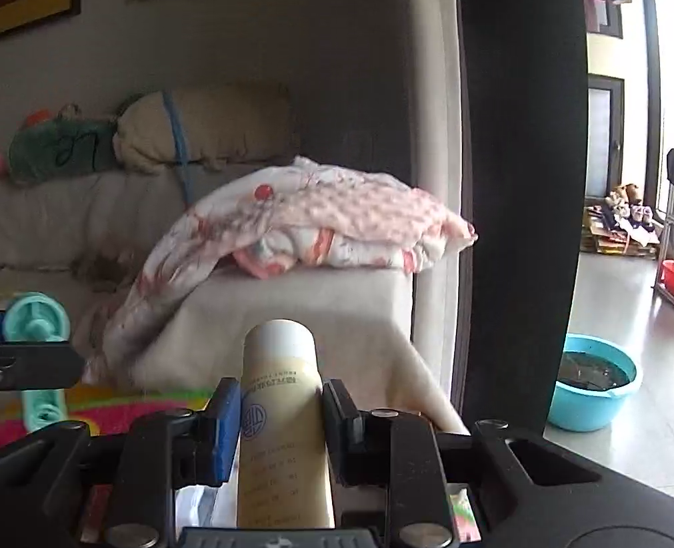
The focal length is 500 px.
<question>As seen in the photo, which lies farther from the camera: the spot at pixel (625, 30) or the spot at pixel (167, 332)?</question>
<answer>spot at pixel (625, 30)</answer>
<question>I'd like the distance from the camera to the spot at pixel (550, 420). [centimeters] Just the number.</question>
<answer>129.3</answer>
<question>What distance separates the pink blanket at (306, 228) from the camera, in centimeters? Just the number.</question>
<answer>55.2</answer>
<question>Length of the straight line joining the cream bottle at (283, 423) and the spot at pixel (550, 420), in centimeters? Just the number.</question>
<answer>138.9</answer>
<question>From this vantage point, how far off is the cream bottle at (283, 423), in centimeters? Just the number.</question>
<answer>11.7</answer>
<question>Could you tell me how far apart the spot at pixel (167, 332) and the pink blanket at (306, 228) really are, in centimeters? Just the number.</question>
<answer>20.0</answer>
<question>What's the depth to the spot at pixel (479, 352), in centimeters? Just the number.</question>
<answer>109.4</answer>
